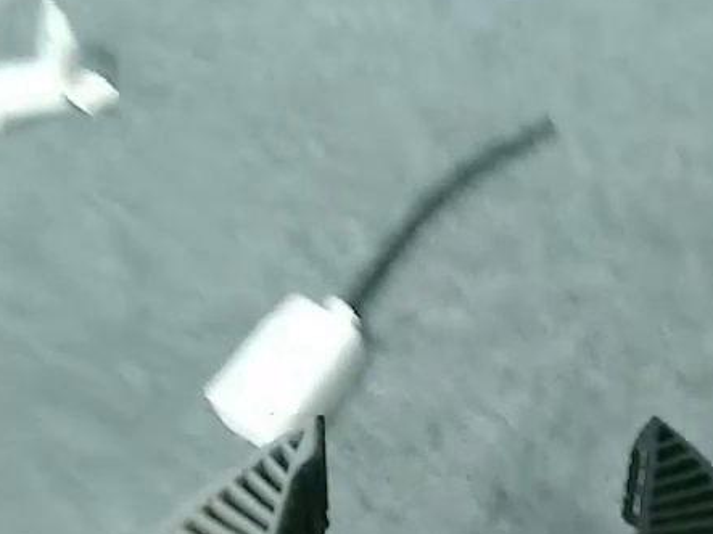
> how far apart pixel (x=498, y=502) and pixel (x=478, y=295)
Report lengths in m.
0.077 m
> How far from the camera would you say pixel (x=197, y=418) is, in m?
0.248 m
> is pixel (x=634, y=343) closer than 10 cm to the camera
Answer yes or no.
no
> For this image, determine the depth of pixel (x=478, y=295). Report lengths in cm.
26.0 cm
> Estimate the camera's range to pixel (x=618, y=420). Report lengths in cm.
22.5 cm
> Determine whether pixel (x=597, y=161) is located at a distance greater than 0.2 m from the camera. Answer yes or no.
yes
